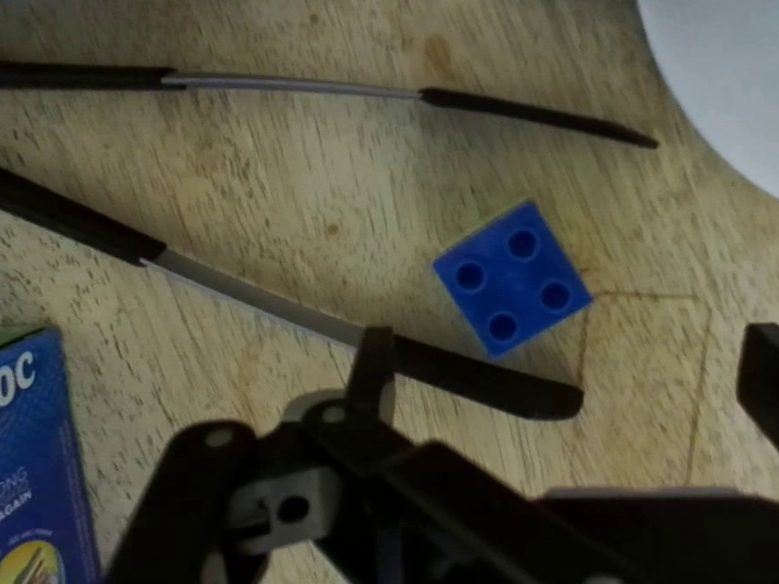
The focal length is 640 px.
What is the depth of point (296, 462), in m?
0.111
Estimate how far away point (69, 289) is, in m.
0.226
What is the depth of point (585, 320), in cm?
21.0
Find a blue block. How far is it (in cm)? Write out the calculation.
Pixel: (505, 271)
Opposite edges: (479, 230), (543, 331)
Size in the image = sqrt((543 - 479)^2 + (331 - 230)^2) = 120 px
Real size: about 3.2 cm
Depth = focal length * real size / size in the image = 640 * 3.2 / 120 = 17.1 cm
